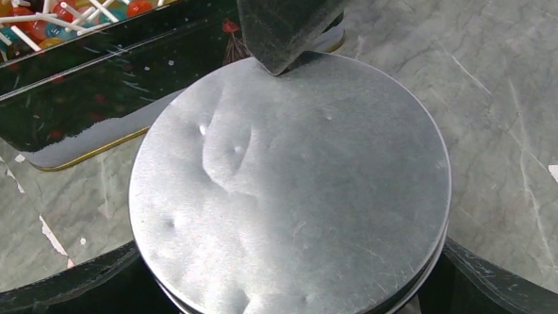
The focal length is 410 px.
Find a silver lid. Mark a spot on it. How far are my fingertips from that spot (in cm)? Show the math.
Where the fingertips would meet: at (303, 230), depth ~ 14.9 cm
Silver lid: at (292, 179), depth ~ 10.1 cm
Ahead = object depth - fingertip depth = 10.1 - 14.9 = -4.8 cm
Right of the fingertips ~ -0.1 cm
Down from the fingertips ~ -1.8 cm
Distance = sqrt(ahead**2 + right**2 + down**2) = sqrt((-4.8)**2 + (-0.1)**2 + (-1.8)**2) = 5.1 cm
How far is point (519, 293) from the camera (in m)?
0.082
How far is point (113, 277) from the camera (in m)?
0.090
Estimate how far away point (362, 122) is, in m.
0.109
